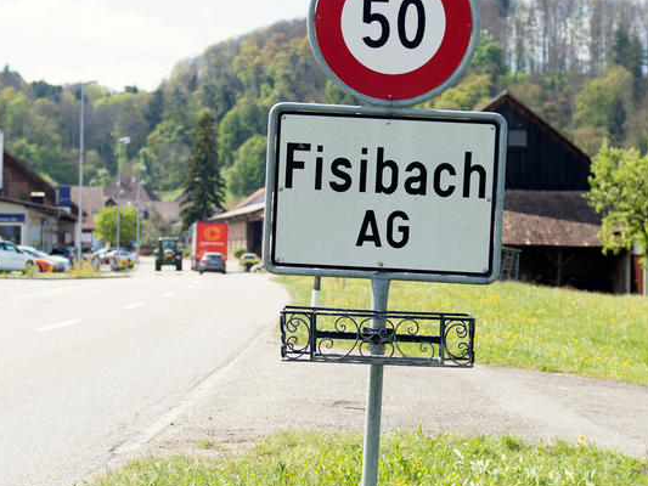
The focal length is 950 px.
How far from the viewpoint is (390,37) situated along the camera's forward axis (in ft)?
12.4

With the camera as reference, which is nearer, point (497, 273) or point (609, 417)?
point (497, 273)

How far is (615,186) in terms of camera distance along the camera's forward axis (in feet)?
147

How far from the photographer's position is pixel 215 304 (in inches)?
1005

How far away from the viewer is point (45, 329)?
1649 centimetres

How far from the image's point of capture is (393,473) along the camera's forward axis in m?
5.57

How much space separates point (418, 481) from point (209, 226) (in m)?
56.9

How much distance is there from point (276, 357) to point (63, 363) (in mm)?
2862

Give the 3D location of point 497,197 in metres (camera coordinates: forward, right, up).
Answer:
(3.65, 0.67, 0.17)

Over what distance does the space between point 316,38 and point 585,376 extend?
10317 mm

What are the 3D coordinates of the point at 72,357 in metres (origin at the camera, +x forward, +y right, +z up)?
(12.45, -3.31, -1.51)

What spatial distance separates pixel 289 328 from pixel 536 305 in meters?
19.7

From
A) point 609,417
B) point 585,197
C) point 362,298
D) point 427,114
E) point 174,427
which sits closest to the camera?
point 427,114

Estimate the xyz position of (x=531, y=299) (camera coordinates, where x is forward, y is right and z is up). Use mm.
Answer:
(24390, 5353, -1458)

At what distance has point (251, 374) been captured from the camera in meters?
11.2

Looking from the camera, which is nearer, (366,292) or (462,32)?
(462,32)

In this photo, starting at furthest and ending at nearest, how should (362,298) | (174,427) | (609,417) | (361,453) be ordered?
(362,298) → (609,417) → (174,427) → (361,453)

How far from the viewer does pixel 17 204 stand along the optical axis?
7330 cm

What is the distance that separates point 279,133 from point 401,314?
84 centimetres

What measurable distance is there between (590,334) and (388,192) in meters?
14.7

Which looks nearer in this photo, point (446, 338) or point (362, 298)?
point (446, 338)

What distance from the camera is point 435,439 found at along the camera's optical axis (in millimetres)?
7017

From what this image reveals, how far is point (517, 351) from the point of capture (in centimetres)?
1458
